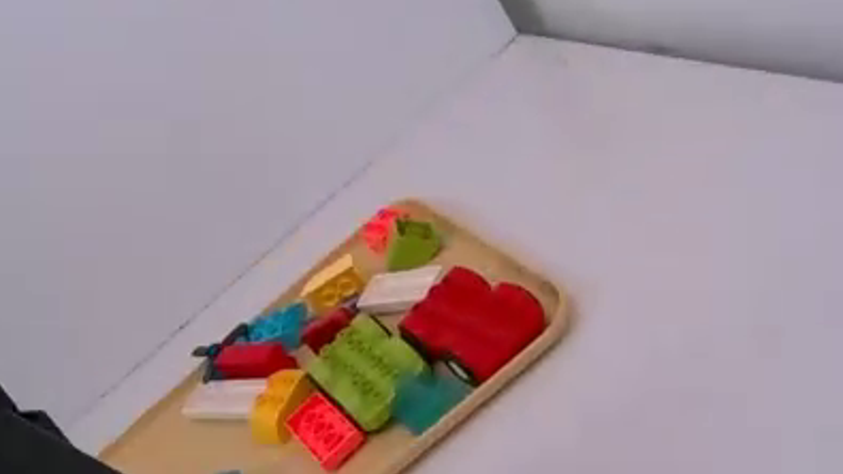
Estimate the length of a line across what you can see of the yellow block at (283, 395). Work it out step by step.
Actual size ≈ 5.6 cm
Endpoints: (260, 441), (297, 369)
Apparent size = √((297 − 260)² + (441 − 369)²) = 81 px
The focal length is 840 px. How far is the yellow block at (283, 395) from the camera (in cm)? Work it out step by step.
Depth = focal length × actual size ÷ apparent size = 840 × 5.6 ÷ 81 = 58.1 cm
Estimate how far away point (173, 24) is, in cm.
70.5
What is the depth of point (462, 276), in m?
0.53
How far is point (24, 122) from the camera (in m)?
0.69
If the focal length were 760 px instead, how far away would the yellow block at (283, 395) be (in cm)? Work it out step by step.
Depth = focal length × actual size ÷ apparent size = 760 × 5.6 ÷ 81 = 52.5 cm
